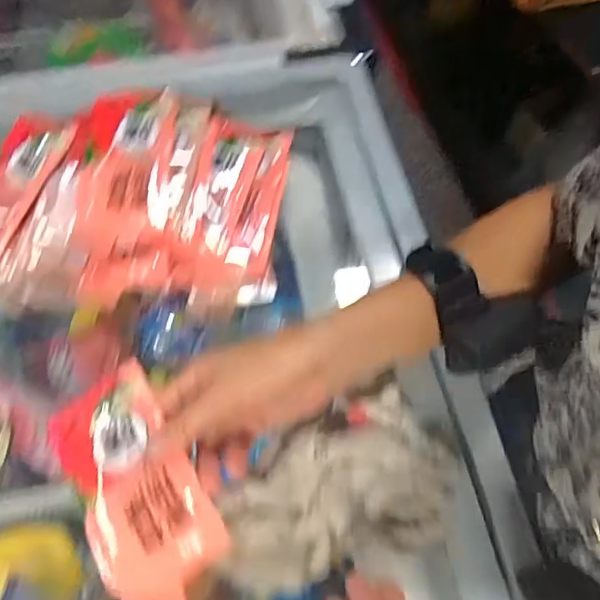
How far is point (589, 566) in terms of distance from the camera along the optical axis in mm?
312

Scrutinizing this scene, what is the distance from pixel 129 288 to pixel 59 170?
0.129m

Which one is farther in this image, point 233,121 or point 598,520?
point 233,121

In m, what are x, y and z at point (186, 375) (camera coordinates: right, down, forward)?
(-0.073, 0.049, 0.350)

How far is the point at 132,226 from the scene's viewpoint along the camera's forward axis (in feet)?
1.385

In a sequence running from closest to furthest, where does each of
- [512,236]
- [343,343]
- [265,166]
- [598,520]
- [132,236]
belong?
[598,520], [343,343], [512,236], [132,236], [265,166]

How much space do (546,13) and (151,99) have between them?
0.852 m

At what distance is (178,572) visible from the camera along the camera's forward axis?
12.01 inches

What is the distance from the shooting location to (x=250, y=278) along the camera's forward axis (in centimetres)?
45.2

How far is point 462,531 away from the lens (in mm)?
351

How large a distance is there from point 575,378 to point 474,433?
10.7cm

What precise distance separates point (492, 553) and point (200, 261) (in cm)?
29.7

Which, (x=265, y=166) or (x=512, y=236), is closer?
(x=512, y=236)

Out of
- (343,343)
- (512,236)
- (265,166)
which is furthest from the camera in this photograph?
(265,166)

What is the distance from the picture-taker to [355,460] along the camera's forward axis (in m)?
0.337

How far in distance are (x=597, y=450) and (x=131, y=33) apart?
3.435 ft

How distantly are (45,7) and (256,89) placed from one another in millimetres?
917

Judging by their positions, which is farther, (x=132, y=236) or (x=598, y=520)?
(x=132, y=236)

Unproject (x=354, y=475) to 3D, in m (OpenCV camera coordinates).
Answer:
(0.034, 0.108, 0.335)

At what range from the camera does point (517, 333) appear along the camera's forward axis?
36.1 centimetres

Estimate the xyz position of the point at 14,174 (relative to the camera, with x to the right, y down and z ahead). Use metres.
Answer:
(-0.245, -0.108, 0.469)

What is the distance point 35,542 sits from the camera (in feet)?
1.663

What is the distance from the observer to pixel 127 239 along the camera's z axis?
1.382ft
